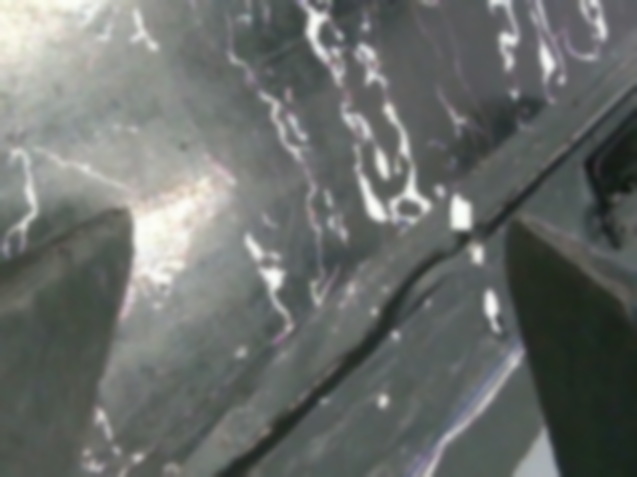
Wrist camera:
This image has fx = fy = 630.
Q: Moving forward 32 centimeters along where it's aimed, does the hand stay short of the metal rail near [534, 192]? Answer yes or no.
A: No.
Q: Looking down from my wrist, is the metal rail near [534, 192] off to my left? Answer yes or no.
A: No.
